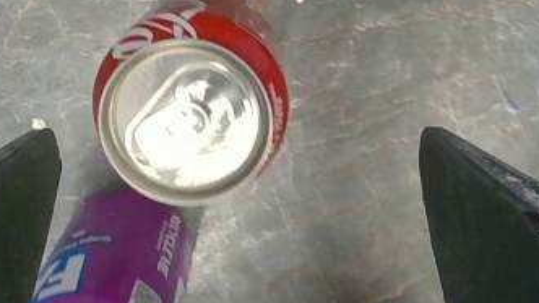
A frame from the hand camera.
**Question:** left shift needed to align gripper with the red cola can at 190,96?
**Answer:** Yes

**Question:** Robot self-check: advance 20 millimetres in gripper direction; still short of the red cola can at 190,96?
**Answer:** Yes

